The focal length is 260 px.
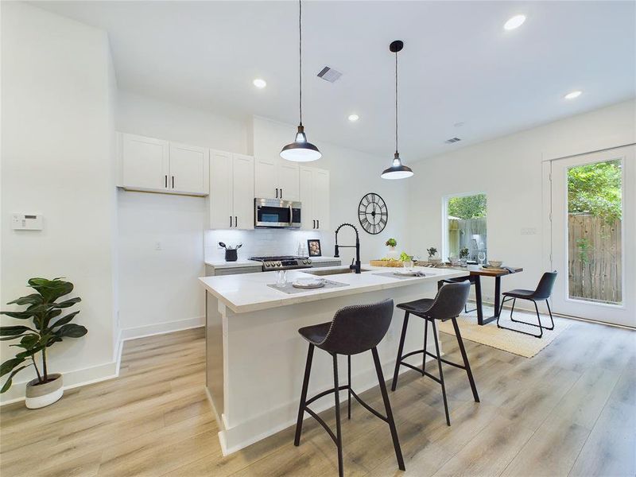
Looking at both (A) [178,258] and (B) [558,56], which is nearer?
(B) [558,56]

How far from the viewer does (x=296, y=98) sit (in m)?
3.47

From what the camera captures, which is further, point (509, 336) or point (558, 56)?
point (509, 336)

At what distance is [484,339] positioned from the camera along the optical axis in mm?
3217

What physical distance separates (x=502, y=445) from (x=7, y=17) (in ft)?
15.5

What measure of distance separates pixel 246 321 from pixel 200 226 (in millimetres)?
2576

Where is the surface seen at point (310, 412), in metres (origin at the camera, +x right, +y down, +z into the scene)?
(-0.04, 1.02, 1.51)

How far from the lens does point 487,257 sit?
4.99m

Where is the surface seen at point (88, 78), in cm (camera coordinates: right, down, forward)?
(-205, -143, 230)

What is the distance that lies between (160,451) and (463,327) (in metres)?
3.68

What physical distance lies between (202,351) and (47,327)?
1.33 meters

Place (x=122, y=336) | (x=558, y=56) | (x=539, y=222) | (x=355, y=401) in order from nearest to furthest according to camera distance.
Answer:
(x=355, y=401), (x=558, y=56), (x=122, y=336), (x=539, y=222)

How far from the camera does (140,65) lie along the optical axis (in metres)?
2.80

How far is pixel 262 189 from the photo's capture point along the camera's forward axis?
12.8ft

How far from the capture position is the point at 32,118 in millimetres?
2107

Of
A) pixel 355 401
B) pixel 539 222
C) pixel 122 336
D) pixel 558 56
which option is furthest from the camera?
pixel 539 222

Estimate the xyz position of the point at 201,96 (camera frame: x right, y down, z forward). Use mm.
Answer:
(-1543, -1880, 3408)

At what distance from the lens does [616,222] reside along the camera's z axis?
364 centimetres

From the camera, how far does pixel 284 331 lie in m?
1.75

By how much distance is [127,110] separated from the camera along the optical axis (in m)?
3.31

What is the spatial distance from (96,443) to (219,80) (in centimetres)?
348

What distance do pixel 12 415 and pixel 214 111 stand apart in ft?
12.4

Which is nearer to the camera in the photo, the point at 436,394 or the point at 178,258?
the point at 436,394
